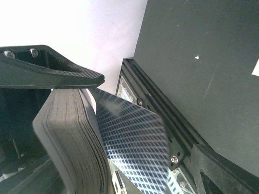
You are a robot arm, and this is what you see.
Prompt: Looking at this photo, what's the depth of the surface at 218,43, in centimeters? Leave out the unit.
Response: 24.1

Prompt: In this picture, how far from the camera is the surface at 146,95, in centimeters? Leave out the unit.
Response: 43.8

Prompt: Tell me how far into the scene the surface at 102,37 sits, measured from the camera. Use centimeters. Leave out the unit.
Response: 52.9

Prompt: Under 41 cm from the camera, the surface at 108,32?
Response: No.

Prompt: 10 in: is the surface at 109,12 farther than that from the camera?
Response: Yes.

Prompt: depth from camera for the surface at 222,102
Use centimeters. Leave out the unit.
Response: 23.8

